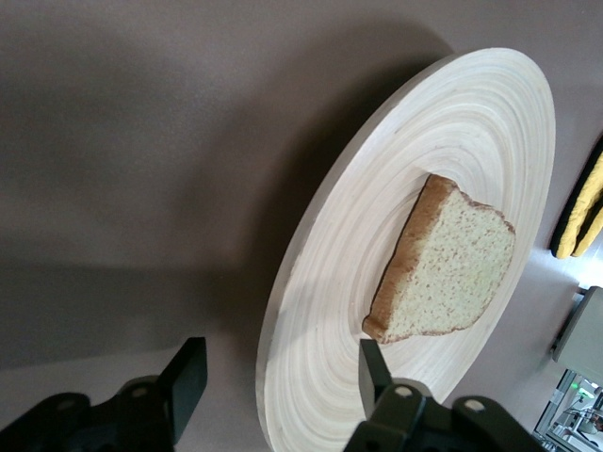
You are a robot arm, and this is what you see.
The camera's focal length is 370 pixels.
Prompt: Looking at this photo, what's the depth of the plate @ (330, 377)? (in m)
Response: 0.242 m

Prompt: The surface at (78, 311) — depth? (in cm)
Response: 14.1 cm

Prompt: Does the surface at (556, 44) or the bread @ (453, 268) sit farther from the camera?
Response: The surface at (556, 44)

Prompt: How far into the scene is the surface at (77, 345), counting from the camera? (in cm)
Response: 14.6 cm

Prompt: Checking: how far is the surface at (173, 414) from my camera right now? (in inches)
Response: 4.7 in

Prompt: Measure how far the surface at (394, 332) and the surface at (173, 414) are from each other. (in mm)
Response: 174 mm

